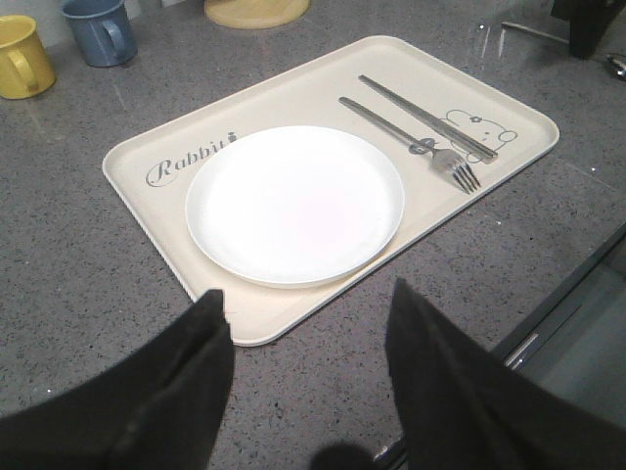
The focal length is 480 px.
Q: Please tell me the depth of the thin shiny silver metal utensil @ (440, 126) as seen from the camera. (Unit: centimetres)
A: around 48 centimetres
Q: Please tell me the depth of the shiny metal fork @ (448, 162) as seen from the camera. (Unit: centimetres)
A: around 43 centimetres
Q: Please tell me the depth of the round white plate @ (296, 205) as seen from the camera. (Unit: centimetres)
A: around 41 centimetres
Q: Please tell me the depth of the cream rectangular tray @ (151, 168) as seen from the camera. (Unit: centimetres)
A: around 46 centimetres
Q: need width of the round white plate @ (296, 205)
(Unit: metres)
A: around 0.18 metres
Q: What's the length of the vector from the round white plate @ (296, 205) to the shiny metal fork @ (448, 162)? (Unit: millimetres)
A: around 141 millimetres
